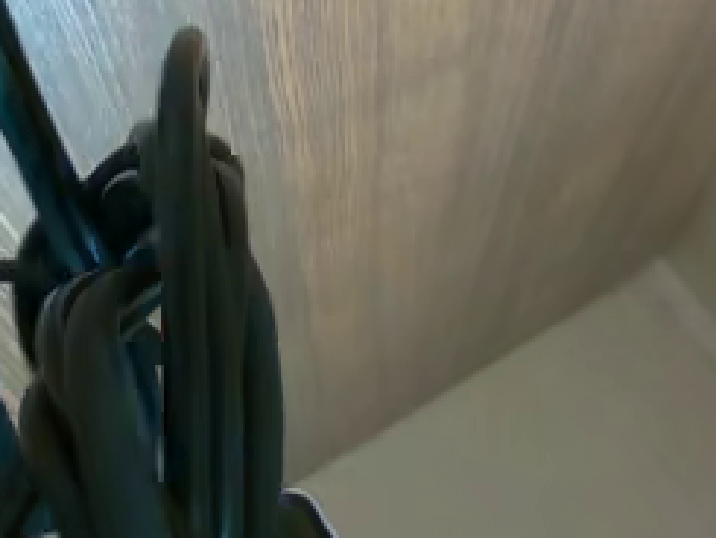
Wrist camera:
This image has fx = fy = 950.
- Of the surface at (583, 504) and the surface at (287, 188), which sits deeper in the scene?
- From the camera's viewpoint, the farther of the surface at (583, 504) and the surface at (287, 188) is the surface at (583, 504).
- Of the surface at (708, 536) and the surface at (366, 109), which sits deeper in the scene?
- From the camera's viewpoint, the farther of the surface at (708, 536) and the surface at (366, 109) is the surface at (708, 536).
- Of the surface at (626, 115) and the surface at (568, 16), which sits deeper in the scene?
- From the camera's viewpoint, the farther of the surface at (626, 115) and the surface at (568, 16) is the surface at (626, 115).
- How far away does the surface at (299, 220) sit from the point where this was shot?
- Measured from the camera, the surface at (299, 220) is 0.492 meters away.
